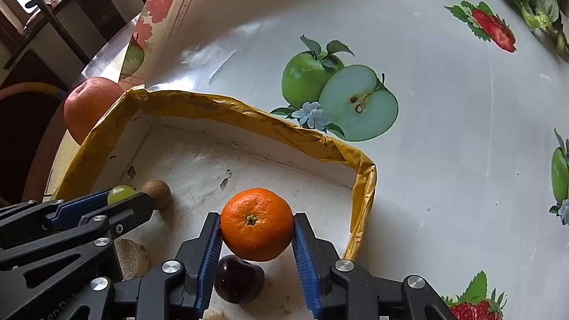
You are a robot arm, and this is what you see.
To grasp the small orange seen at 255,226, the gripper must open about 3.2 centimetres.
The distance of the apple seen at 362,107 from the small orange seen at 255,226 is about 11.4 centimetres.
From the look of it, the apple seen at 362,107 is 15.8 centimetres from the camera.
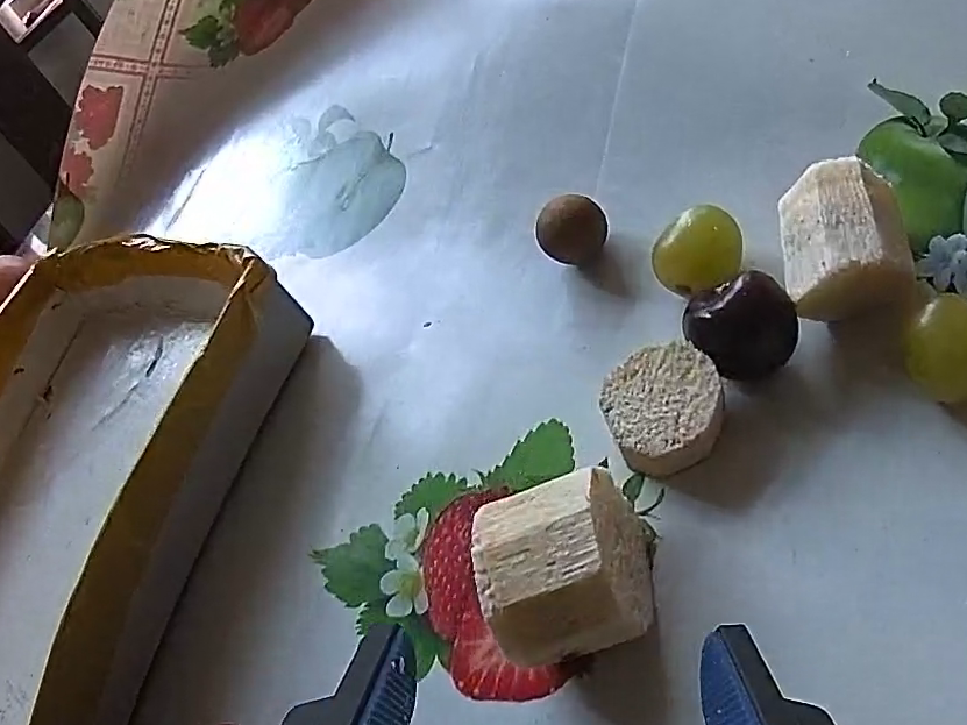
To grasp the pale cut chunk seen at 661,403, the gripper must open about 2.9 centimetres.
From the look of it, the pale cut chunk seen at 661,403 is 16.7 centimetres from the camera.
